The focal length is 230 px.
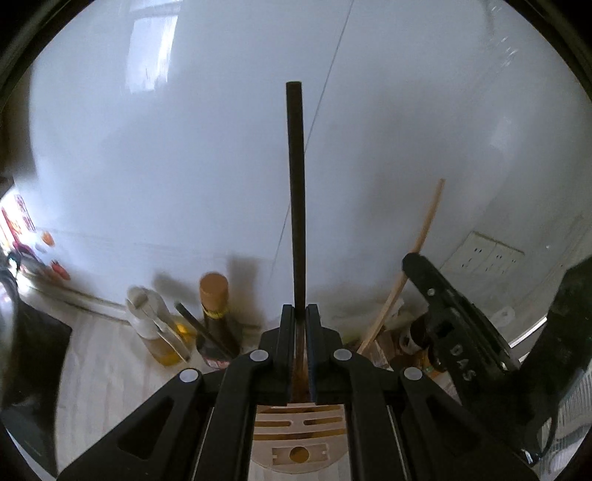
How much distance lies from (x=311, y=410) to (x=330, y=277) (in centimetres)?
17.1

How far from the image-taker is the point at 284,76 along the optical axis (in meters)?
0.131

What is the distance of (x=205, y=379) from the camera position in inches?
2.53

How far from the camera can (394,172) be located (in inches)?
7.64

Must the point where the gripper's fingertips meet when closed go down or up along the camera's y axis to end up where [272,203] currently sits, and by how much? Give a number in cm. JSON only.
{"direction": "up", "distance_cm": 8.2}

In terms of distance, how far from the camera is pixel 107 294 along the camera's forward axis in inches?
12.14

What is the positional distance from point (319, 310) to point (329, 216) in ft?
0.608

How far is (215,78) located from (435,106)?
18.5 centimetres

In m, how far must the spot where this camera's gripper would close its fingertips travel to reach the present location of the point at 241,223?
0.131

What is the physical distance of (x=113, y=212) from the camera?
195 mm

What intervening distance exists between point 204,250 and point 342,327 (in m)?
0.227

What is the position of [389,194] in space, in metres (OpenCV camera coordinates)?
(0.092, -0.059, 0.213)

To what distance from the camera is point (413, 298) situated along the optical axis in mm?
361

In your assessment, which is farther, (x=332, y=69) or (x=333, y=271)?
(x=333, y=271)

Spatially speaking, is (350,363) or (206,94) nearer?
(350,363)

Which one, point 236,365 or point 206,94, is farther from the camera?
point 206,94

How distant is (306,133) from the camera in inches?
6.56

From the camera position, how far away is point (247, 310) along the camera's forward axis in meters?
0.349

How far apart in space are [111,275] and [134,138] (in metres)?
0.239

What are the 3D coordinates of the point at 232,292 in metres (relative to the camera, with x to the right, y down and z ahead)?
(-0.094, 0.058, 0.311)

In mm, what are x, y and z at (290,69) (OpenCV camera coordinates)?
(-6, -135, 126)

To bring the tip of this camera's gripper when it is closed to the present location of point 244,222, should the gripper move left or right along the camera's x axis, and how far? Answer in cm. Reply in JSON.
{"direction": "left", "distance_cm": 5.6}

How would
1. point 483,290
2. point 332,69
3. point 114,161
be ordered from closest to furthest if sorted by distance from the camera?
1. point 332,69
2. point 114,161
3. point 483,290

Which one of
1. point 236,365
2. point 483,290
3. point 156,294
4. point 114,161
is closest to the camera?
point 236,365

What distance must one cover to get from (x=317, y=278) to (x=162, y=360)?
30.0 centimetres

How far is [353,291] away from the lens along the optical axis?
0.326m

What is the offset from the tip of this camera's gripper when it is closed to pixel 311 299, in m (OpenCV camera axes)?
(0.019, 0.035, 0.203)
